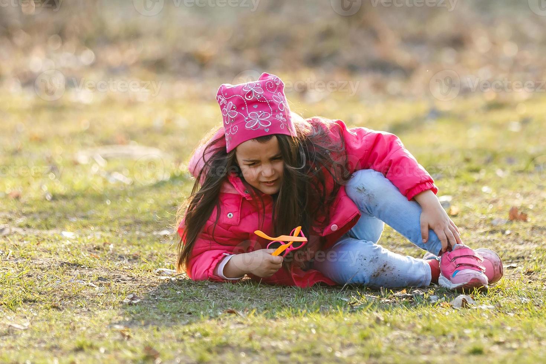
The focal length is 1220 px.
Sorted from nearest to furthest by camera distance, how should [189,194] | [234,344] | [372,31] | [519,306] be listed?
[234,344] → [519,306] → [189,194] → [372,31]

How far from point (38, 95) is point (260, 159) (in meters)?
12.9

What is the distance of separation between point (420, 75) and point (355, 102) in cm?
278

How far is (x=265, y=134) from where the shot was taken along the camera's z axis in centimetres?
571

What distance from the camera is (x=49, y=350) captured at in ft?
15.6

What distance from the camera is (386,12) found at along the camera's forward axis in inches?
1051

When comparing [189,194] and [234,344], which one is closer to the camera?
[234,344]

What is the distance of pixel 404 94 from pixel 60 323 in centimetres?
1433

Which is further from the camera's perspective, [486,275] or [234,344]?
[486,275]

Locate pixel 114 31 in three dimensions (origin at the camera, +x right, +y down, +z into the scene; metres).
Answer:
(-3.10, -2.94, 23.77)

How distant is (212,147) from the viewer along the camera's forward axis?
6336 millimetres

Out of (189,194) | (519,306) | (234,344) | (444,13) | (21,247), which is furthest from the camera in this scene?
(444,13)

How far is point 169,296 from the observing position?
19.6 ft

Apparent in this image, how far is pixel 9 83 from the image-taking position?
18.9m

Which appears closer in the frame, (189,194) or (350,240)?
(350,240)

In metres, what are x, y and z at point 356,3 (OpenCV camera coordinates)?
(1.56, -3.36, 22.86)

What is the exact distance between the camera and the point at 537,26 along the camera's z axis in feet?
94.3

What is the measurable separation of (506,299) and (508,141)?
7718 mm

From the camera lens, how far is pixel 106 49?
73.7 ft

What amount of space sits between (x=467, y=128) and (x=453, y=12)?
13072 mm

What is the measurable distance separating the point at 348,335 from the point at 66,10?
1828 centimetres

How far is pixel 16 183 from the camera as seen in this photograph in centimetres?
1082

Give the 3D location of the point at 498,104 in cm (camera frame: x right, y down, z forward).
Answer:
(317, -108, 1712)
